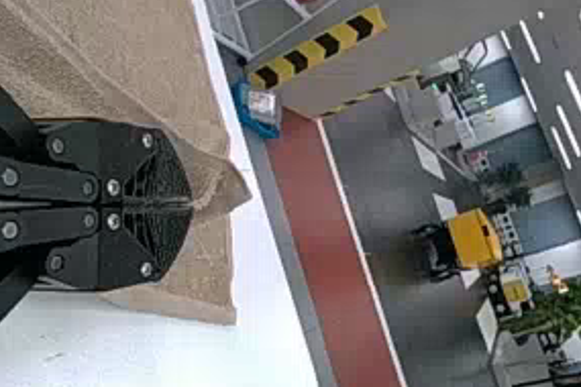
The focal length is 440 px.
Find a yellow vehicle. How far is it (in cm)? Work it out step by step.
Location: (463, 241)
Edges: (451, 221), (466, 270)
Apparent size = √((466 - 451)² + (270 - 221)²) = 51 px
Real size ≈ 51.5 cm
Depth = focal length × real size / apparent size = 440 × 51.5 / 51 = 444.3 cm
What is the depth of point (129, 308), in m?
0.31
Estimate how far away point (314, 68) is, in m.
2.41
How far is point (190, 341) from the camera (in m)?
0.34
